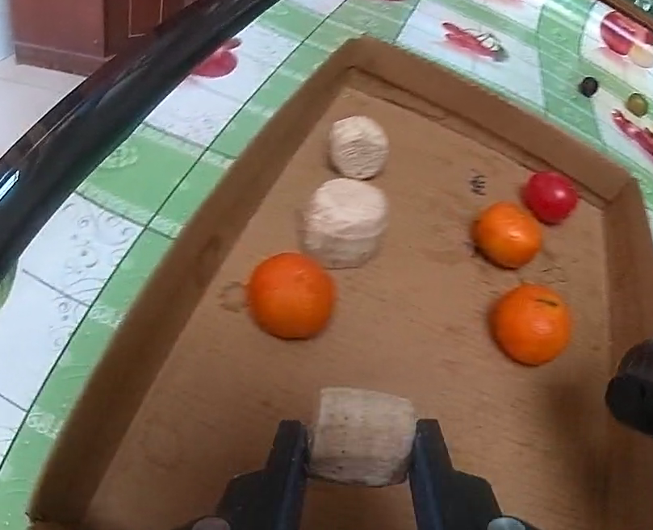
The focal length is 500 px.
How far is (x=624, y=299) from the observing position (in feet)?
0.772

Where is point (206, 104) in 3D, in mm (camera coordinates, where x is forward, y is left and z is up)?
(264, 68, 91)

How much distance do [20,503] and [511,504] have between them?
6.98 inches

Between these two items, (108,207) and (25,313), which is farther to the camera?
(108,207)

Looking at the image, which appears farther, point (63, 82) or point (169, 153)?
point (63, 82)

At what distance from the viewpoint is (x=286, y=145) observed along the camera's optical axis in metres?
0.237

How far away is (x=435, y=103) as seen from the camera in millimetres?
294

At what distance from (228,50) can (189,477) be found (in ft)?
0.853

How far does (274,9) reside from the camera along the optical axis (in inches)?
13.78

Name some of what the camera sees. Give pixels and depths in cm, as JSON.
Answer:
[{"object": "red tomato", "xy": [549, 195], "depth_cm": 25.3}, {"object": "shallow cardboard tray", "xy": [634, 267], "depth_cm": 24.1}]

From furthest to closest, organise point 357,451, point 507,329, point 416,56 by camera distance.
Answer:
1. point 416,56
2. point 507,329
3. point 357,451

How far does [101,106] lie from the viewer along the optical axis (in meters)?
0.235

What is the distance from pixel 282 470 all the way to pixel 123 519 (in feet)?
0.271

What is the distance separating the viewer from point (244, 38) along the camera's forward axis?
0.313 meters

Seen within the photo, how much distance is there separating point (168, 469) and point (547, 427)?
0.152 m

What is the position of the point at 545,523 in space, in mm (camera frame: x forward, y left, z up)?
(160, -85, -100)

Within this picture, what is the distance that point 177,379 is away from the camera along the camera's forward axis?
16.8cm

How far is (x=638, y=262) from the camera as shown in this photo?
0.779ft
